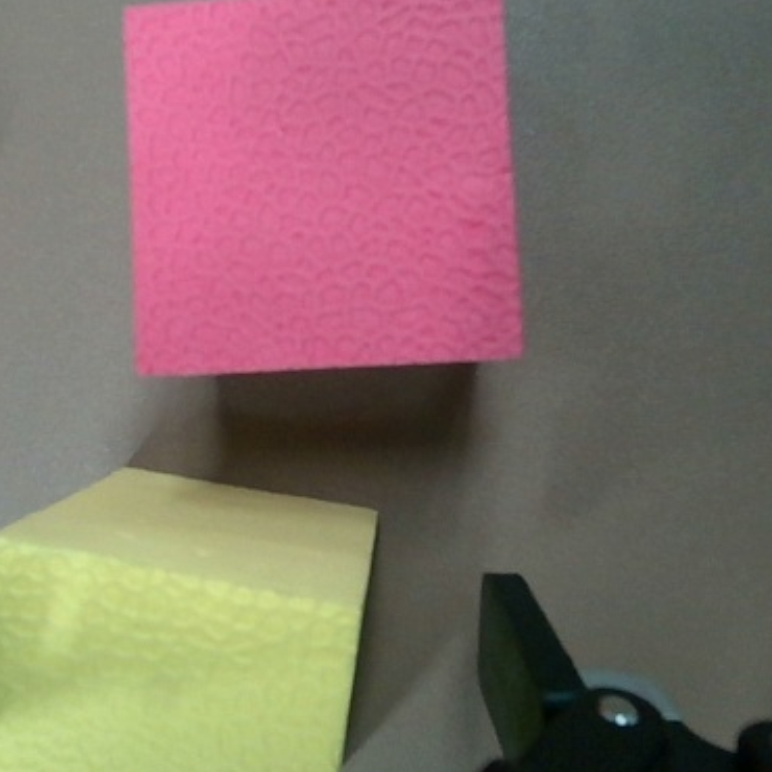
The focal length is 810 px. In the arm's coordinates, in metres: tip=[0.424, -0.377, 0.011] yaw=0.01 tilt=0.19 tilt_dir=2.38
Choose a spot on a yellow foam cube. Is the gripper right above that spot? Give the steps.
Yellow foam cube: at (170, 620)
Spot straight below the gripper: (243, 613)
Gap right in the picture ≈ -0.002 m
Gap up in the picture ≈ 0.013 m
Picture right, in the arm's axes = (cos(yaw), sin(yaw)) = (cos(0.01), sin(0.01)) = (1.000, 0.010)
Picture up, in the arm's axes = (-sin(yaw), cos(yaw)) = (-0.010, 1.000)
Move = gap right * picture right + gap up * picture up = -0.002 * (1.000, 0.010) + 0.013 * (-0.010, 1.000) = (-0.002, 0.013) m
Goal = tip + move = (0.424, -0.377) + (-0.002, 0.013) = (0.422, -0.364) m
Length of the move = sqrt((-0.002)^2 + 0.013^2) = 0.013 m
Lined up (within 0.02 m)? 0.013 < 0.02, so yes
